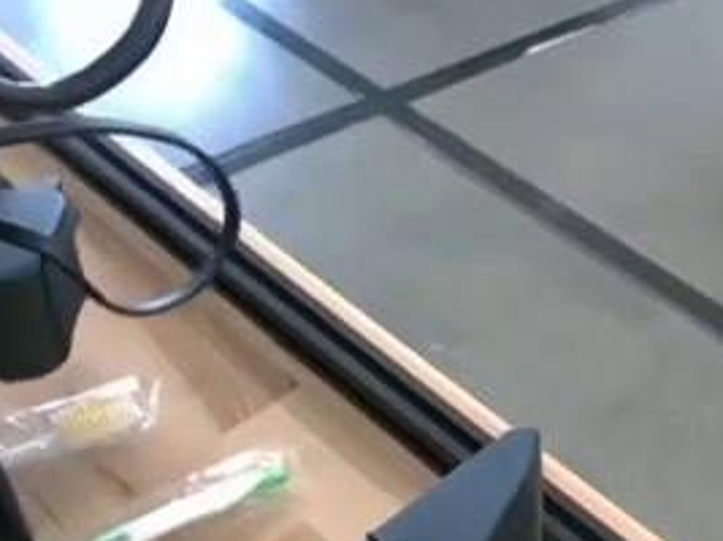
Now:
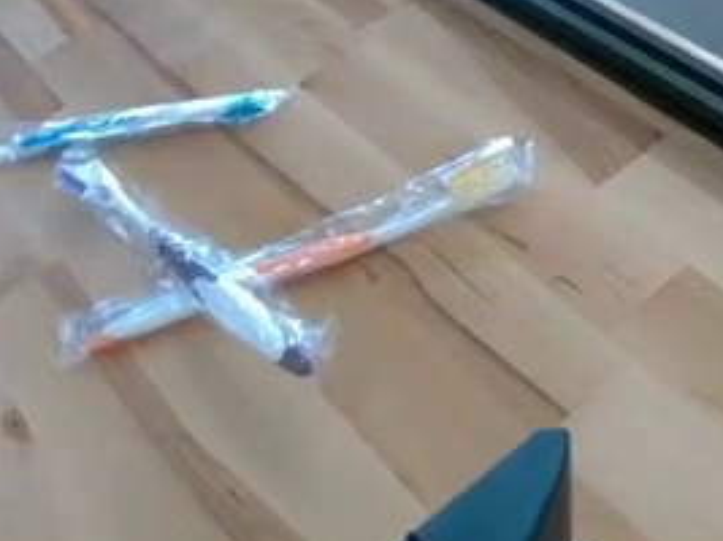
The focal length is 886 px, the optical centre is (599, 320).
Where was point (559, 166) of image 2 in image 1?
[185, 406]
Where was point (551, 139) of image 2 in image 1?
[181, 376]
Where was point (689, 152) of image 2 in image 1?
[321, 406]
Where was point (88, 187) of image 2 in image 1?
out of view
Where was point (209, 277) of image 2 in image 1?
out of view
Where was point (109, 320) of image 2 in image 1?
out of view
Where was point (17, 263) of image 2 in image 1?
out of view
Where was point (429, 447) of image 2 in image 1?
out of view
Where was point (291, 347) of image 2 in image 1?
out of view
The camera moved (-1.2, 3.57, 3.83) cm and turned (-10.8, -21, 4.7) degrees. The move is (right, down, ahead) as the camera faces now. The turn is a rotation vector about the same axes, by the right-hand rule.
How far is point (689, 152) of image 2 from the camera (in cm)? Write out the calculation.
In image 1: (321, 406)
Lens distortion: small
With the camera's turn undone = (321, 406) rotated by (10.8, 21, -4.7) degrees = (656, 245)
Disparity in y = 245 - 152 = 93 px
Pixels from centre = 245 - 320 = -75 px
Depth = (focal length * move down - pixels from centre * move ahead) / disparity = (886 * 3.57 - (-75) * 3.83) / 93 = (3163.02 - (-287.25)) / 93 = 3450.27 / 93 = 37.1 cm
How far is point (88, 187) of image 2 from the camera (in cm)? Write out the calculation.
In image 1: out of view, so can't triangulate
Estimated depth ~ 39.1 cm
